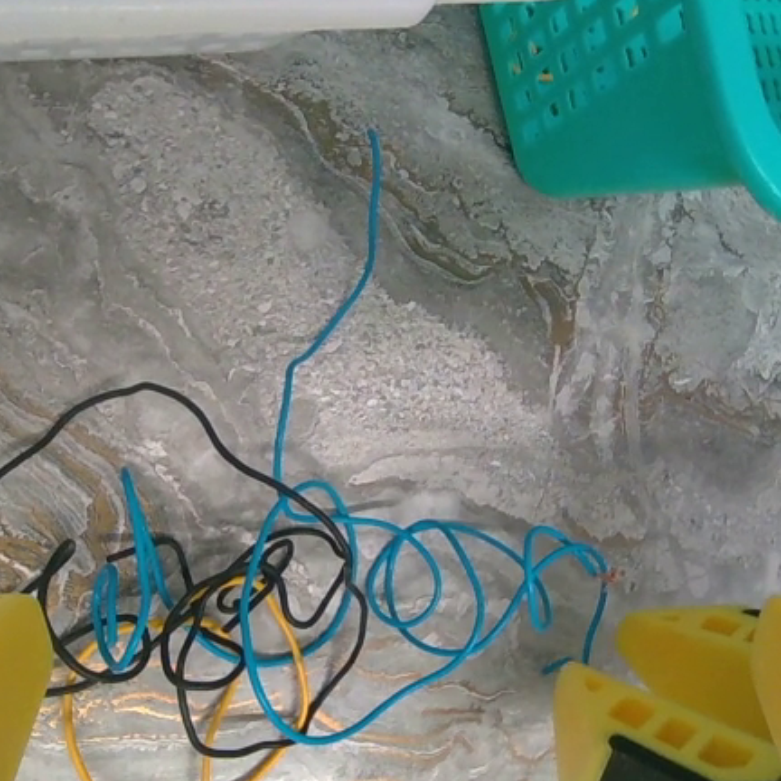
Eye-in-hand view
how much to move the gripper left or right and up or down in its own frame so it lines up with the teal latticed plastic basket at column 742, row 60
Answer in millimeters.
You'd move 67mm to the right and 67mm up.
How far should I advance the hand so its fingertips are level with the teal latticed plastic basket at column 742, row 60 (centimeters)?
Approximately 8.1cm.
